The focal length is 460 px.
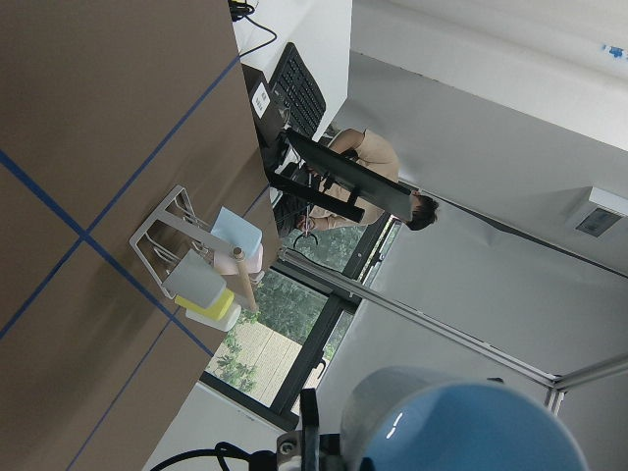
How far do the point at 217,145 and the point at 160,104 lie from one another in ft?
0.64

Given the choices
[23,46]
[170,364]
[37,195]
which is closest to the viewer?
[23,46]

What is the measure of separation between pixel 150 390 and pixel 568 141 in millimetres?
2091

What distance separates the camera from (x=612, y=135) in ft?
6.77

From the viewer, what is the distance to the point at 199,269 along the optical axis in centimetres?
72.0

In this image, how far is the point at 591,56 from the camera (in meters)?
2.14

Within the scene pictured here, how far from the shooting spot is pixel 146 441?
45.41 inches

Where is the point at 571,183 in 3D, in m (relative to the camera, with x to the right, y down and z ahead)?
(1.334, -0.282, 2.365)

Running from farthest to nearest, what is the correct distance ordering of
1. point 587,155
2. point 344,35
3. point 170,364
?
1. point 587,155
2. point 344,35
3. point 170,364

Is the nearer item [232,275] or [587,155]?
[232,275]

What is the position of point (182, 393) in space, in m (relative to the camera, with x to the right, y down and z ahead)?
(-0.361, 0.425, 1.245)

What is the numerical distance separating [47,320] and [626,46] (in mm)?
2498

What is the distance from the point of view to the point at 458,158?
2636 mm

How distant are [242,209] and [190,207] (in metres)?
0.25

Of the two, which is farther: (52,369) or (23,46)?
(52,369)

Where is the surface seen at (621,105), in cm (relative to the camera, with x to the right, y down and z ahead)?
(142.4, -61.6, 210.5)

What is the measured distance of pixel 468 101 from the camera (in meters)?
2.25

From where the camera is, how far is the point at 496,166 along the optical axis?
2.54 meters

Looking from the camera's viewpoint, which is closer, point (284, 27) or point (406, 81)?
point (284, 27)

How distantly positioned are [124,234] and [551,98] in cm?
213.0

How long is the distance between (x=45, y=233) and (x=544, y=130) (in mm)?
2202

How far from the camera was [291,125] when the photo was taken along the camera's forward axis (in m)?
1.37

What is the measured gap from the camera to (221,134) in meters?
0.85
